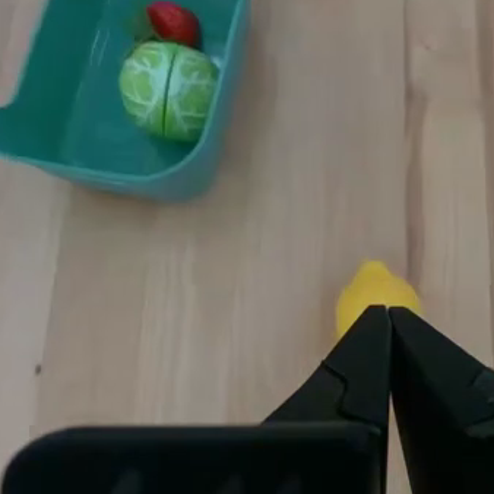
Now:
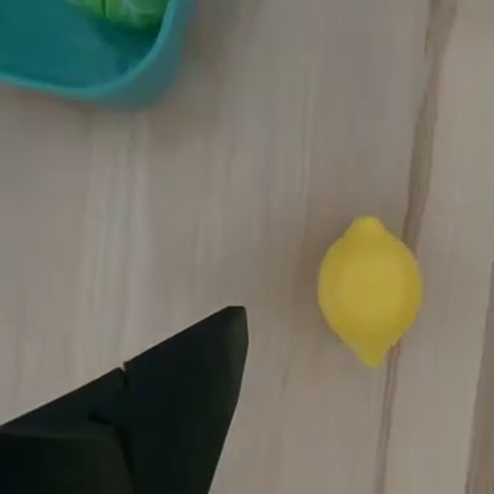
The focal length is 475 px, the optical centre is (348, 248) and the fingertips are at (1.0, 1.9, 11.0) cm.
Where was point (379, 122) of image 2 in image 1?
[376, 192]
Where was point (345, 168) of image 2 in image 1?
[353, 231]
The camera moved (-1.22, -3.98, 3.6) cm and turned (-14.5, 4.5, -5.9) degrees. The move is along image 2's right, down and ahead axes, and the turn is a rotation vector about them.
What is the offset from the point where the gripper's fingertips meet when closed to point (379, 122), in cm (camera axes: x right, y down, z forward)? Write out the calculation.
In image 1: (376, 192)
Lens distortion: small
Corrected for the turn = (376, 192) rotated by (14.5, -4.5, 5.9) degrees = (352, 65)
Disparity in y = 65 - 122 = -57 px
Pixels from centre = 65 - 248 = -183 px
Depth = (focal length × move down - pixels from centre × move ahead) / disparity = (475 × (-3.98) - (-183) × 3.6) / (-57) = (-1890.5 - (-658.8)) / (-57) = -1231.7 / (-57) = 21.6 cm
Right of the camera = (x - centre x) × depth / focal length = (379 - 348) × 21.6 / 475 = 1.4 cm
Down from the camera = (y - centre y) × depth / focal length = (122 - 248) × 21.6 / 475 = -5.7 cm
From the fingertips = (right, down, depth) - fingertips = (1.4, -5.7, 21.6) - (1.0, 1.9, 11.0) = (0.4, -7.6, 10.6) cm
Between the fingers? no
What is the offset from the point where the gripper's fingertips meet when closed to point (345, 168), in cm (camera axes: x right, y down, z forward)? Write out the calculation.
In image 1: (353, 231)
Lens distortion: small
Corrected for the turn = (353, 231) rotated by (14.5, -4.5, 5.9) degrees = (323, 105)
Disparity in y = 105 - 168 = -63 px
Pixels from centre = 105 - 248 = -143 px
Depth = (focal length × move down - pixels from centre × move ahead) / disparity = (475 × (-3.98) - (-143) × 3.6) / (-63) = (-1890.5 - (-514.8)) / (-63) = -1375.7 / (-63) = 21.8 cm
Right of the camera = (x - centre x) × depth / focal length = (345 - 348) × 21.8 / 475 = -0.1 cm
Down from the camera = (y - centre y) × depth / focal length = (168 - 248) × 21.8 / 475 = -3.7 cm
From the fingertips = (right, down, depth) - fingertips = (-0.1, -3.7, 21.8) - (1.0, 1.9, 11.0) = (-1.1, -5.6, 10.8) cm
Between the fingers? no
